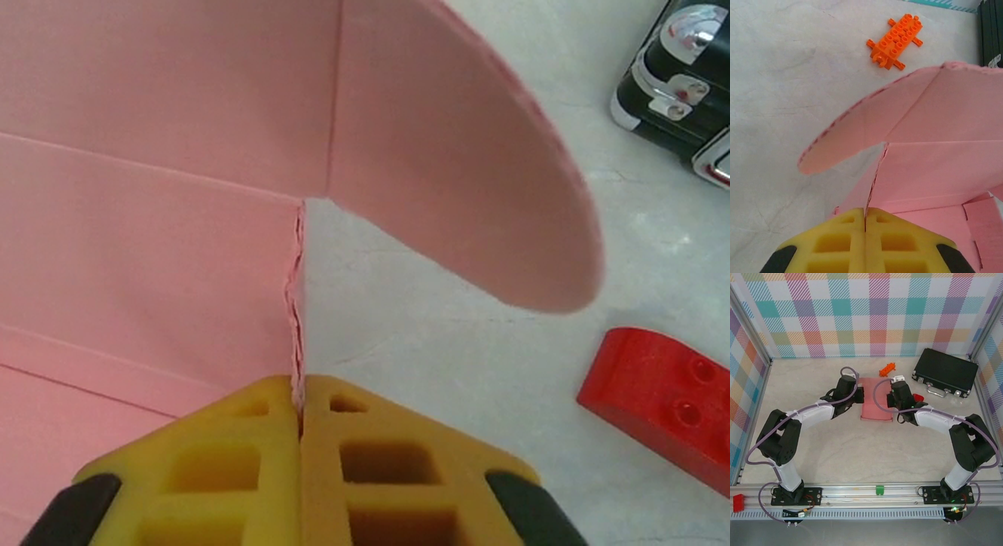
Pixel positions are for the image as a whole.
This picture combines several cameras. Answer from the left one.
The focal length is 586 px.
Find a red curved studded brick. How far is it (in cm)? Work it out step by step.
Location: (677, 413)
Edges: (668, 459), (725, 369)
Span in pixels = sqrt((725 - 668)**2 + (459 - 369)**2) = 107 px
Real span ~ 3.5 cm
Distance from the camera = focal length * real span / span in pixels = 586 * 3.5 / 107 = 19.2 cm
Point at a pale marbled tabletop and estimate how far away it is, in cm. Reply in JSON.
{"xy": [447, 323], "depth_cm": 21.9}
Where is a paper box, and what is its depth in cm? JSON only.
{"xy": [75, 129], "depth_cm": 8.9}
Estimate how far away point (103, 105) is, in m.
0.083
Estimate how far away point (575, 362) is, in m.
0.212
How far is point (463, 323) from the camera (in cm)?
21.9
